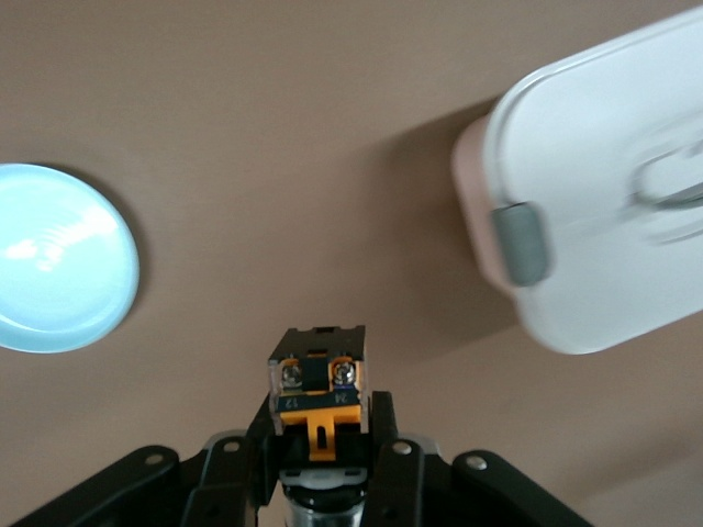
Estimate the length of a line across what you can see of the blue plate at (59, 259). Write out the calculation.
Actual size: about 17.6 cm
Edge pixels: (69, 175), (69, 350)
Apparent size = 350 - 175 = 175 px
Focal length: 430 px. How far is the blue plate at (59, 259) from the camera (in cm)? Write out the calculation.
Depth = focal length * actual size / apparent size = 430 * 17.6 / 175 = 43.2 cm
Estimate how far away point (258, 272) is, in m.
0.456
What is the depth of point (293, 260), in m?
0.459
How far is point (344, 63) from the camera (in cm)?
42.3
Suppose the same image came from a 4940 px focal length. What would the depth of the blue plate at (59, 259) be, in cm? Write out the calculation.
Depth = focal length * actual size / apparent size = 4940 * 17.6 / 175 = 496.8 cm
